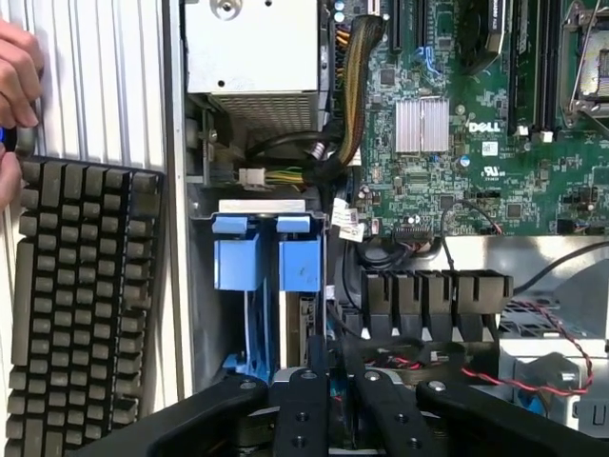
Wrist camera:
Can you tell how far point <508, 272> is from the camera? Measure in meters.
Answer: 0.339 m
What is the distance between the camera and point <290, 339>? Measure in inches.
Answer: 8.0 in
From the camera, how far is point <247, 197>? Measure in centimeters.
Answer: 25.4 cm
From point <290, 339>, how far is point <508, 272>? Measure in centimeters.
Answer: 23.7 cm
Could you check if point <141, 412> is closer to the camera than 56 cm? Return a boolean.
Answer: true
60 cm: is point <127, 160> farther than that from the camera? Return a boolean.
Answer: false
